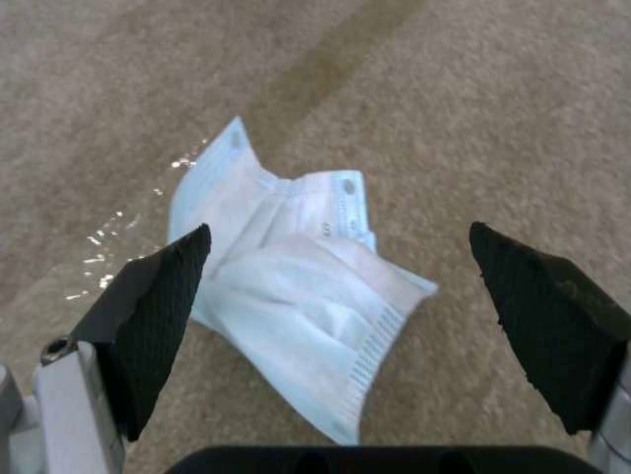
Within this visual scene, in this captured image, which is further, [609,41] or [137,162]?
[609,41]

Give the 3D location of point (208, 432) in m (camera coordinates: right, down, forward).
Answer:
(-0.046, 0.062, 0.137)

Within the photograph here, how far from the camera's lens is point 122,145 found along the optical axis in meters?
0.212

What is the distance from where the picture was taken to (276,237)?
0.168 meters

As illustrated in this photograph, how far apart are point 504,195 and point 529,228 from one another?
0.020 metres

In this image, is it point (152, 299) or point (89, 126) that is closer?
point (152, 299)

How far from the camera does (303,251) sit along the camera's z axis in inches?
5.66

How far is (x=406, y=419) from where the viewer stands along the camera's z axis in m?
0.140

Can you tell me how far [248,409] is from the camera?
142 millimetres

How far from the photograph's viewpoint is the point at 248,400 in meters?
0.143

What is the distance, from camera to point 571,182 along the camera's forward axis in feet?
0.670

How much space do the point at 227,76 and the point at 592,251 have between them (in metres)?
0.253

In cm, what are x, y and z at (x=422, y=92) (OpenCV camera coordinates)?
(8.0, -8.2, 24.3)

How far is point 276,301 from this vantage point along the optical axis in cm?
13.7

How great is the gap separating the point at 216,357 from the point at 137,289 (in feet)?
0.247

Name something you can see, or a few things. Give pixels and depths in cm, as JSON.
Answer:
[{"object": "mask", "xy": [302, 289], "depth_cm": 13.7}]

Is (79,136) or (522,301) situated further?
(79,136)

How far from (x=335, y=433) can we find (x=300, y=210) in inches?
3.40
